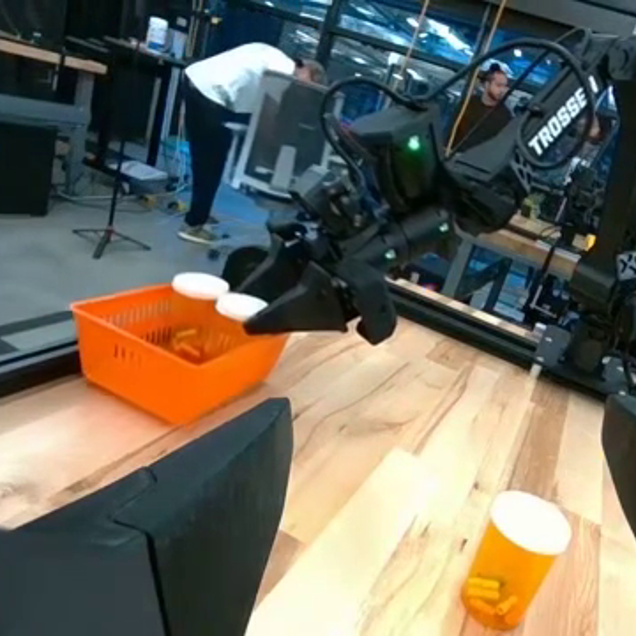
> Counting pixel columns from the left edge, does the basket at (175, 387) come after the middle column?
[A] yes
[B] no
B
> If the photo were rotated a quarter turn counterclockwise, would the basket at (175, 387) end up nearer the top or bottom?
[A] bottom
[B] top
A
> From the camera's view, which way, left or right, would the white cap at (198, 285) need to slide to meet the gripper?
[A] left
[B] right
B
